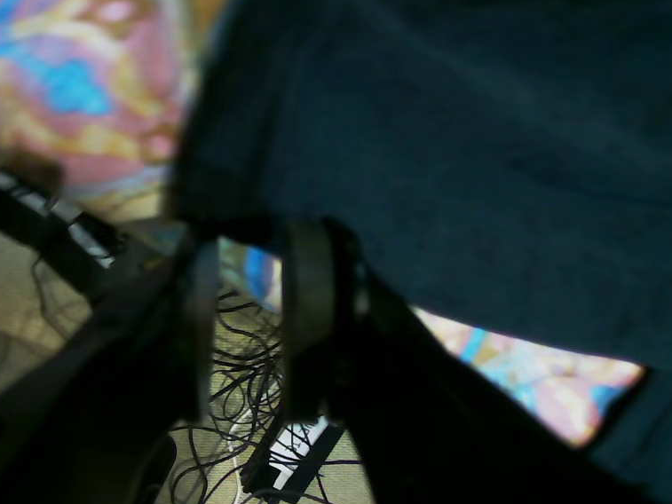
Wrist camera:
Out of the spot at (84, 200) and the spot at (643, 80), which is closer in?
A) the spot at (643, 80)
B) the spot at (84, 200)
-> B
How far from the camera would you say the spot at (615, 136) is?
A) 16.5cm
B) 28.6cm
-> A
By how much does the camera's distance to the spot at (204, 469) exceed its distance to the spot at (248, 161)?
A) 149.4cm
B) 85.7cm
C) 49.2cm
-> B
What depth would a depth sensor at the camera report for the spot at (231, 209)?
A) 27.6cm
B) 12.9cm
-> B
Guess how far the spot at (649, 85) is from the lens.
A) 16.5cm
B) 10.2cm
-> A
